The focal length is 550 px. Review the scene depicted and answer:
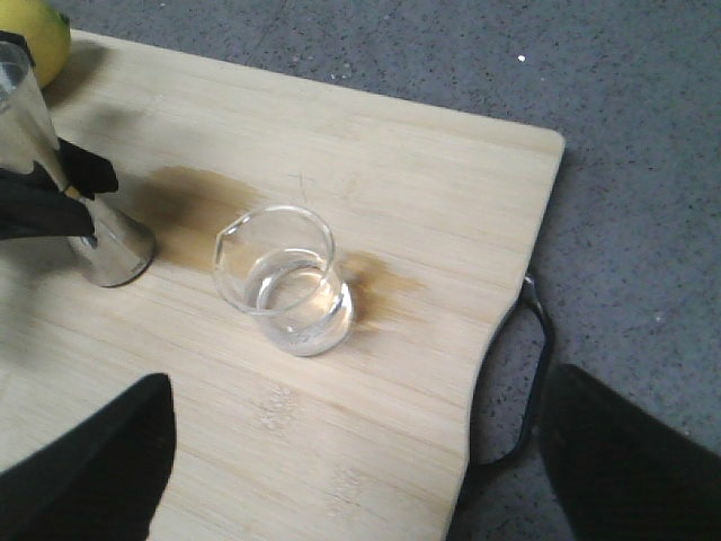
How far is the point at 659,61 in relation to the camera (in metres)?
0.333

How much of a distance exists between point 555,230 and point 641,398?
91 mm

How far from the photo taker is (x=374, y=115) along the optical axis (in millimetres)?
318

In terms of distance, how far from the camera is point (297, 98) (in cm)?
33.2

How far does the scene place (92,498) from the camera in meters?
0.081

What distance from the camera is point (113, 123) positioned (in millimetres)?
344

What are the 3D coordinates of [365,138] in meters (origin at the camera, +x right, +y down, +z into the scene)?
(0.000, -0.068, 0.312)

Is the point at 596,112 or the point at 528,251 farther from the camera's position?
the point at 596,112

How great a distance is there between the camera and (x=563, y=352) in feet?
0.850

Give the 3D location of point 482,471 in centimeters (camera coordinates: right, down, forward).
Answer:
(4.9, 8.9, 23.2)

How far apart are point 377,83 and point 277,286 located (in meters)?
0.167

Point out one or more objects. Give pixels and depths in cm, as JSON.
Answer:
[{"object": "black loop handle", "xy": [530, 371], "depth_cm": 25.6}]

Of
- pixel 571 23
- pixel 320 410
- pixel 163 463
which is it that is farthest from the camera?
pixel 571 23

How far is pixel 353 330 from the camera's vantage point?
0.259 metres

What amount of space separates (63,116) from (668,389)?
0.372 metres

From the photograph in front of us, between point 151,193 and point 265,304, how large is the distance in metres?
0.113

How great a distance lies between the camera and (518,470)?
9.33 inches

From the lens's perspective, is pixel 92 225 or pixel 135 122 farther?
pixel 135 122
